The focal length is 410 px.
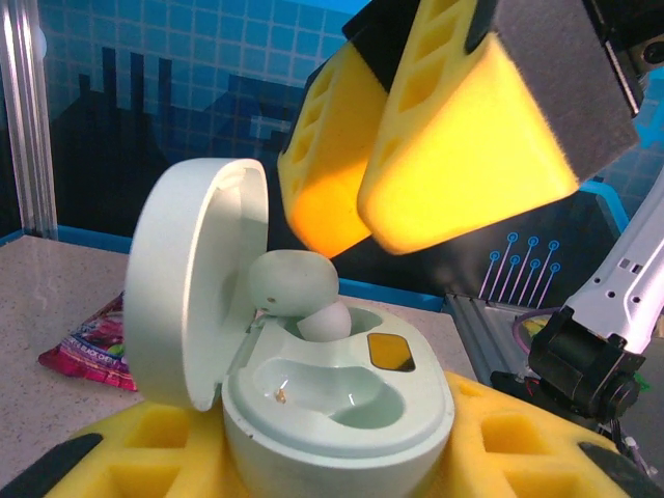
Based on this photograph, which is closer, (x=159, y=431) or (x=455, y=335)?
(x=159, y=431)

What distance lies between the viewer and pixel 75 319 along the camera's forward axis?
1.585 feet

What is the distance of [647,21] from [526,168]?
2.68 inches

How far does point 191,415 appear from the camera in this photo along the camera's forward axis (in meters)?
0.066

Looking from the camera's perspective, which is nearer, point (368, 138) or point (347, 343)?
point (347, 343)

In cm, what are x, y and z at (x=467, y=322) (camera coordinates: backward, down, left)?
(-64.1, 11.7, -21.5)

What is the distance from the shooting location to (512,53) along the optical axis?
0.219 ft

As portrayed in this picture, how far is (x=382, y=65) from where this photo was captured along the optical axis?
0.414ft

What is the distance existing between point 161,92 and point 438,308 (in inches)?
22.68

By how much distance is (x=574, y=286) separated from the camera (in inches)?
27.90

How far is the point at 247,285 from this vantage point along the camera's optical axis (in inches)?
3.77

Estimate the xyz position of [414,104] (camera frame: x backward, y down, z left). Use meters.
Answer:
(-0.081, -0.029, -0.017)

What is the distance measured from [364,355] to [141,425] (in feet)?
0.130

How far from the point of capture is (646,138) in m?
0.609

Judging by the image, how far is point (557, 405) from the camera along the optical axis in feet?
1.294

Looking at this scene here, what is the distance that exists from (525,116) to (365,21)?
86mm

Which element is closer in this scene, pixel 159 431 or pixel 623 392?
pixel 159 431

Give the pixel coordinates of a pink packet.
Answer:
(88, 348)
